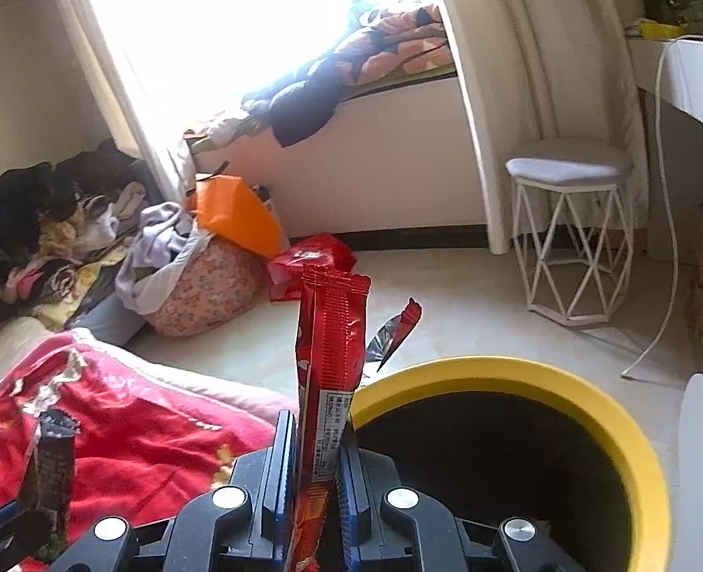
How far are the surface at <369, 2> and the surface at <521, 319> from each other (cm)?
121.9 centimetres
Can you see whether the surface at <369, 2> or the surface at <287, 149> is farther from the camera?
the surface at <287, 149>
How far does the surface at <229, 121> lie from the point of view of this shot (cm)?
160.6 centimetres
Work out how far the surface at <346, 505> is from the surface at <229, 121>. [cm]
182.1 centimetres
